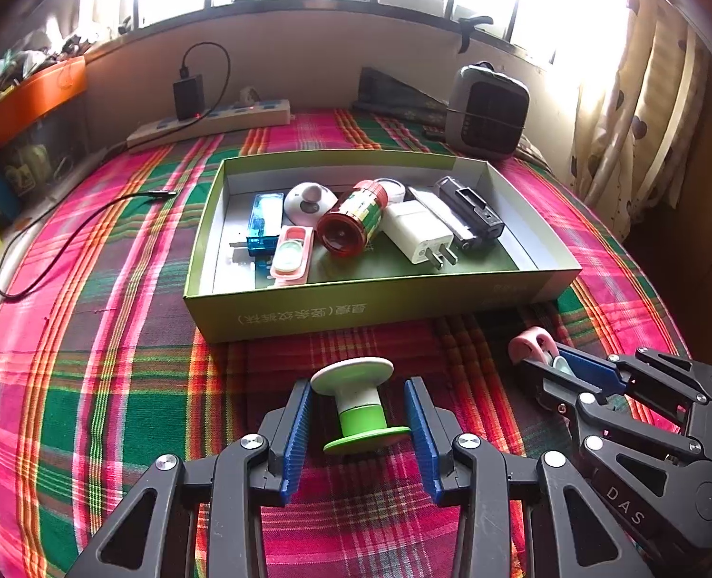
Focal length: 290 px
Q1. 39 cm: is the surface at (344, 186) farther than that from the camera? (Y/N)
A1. N.

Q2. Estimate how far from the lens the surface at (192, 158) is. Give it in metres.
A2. Its depth is about 0.29 m.

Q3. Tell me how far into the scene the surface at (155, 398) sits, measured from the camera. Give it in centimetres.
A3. Roughly 11 cm from the viewpoint.

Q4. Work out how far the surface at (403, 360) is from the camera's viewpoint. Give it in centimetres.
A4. Roughly 14 cm from the viewpoint.

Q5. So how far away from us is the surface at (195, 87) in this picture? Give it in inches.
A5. Its depth is about 12 in.

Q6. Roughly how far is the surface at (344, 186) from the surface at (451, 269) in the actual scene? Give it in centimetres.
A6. About 12 cm apart.

